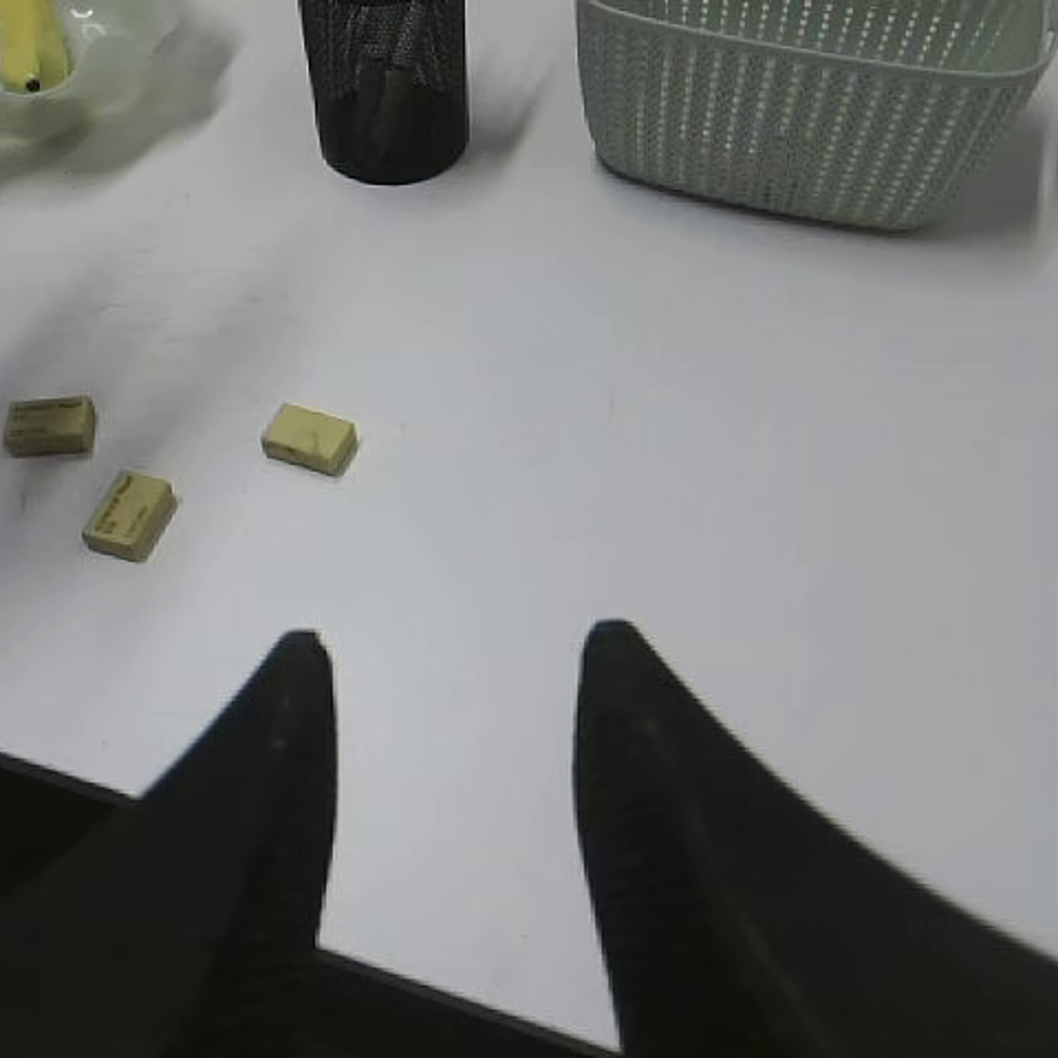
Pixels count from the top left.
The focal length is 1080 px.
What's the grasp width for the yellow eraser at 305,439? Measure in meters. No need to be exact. 0.02 m
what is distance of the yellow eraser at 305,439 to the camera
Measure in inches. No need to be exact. Somewhere near 17 in.
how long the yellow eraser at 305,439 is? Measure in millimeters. Approximately 34 mm.
